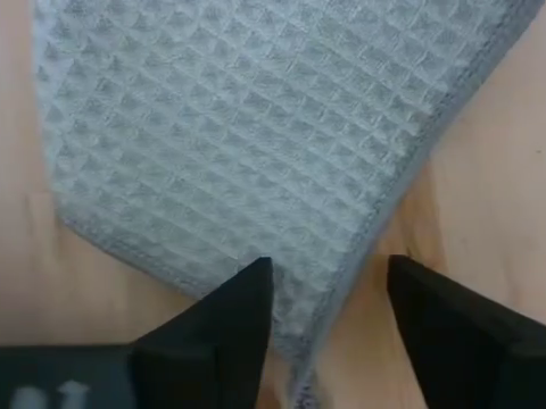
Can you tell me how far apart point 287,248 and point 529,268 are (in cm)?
6.1

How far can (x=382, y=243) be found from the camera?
0.097 m

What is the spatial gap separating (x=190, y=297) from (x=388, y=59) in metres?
0.082

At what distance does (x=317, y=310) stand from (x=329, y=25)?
7.6cm

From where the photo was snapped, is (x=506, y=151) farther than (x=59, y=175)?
No

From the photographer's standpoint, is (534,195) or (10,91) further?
(10,91)

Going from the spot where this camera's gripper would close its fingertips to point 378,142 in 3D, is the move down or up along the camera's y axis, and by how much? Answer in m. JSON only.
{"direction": "up", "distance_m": 0.037}

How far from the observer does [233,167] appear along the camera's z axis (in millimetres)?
102

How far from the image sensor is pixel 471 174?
0.087 metres

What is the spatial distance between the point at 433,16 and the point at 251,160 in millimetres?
59

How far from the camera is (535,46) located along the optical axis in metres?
0.083

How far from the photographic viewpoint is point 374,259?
0.333 feet

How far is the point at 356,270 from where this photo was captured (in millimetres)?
99

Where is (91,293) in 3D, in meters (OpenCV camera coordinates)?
(-0.051, 0.025, 0.106)

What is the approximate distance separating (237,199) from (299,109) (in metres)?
0.030

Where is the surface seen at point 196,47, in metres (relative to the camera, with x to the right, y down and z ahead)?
(-0.020, -0.042, 0.099)

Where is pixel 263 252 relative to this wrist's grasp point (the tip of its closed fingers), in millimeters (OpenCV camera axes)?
(-20, -7, -5)

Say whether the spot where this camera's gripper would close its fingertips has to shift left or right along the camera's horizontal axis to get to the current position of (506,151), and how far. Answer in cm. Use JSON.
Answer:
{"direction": "right", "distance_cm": 3.9}

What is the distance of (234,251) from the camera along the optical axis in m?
0.105

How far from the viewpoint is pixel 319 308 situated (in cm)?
10.2

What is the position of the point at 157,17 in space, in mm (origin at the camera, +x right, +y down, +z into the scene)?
(-30, -49, 99)

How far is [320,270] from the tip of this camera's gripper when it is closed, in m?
0.008

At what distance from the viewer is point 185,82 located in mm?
101
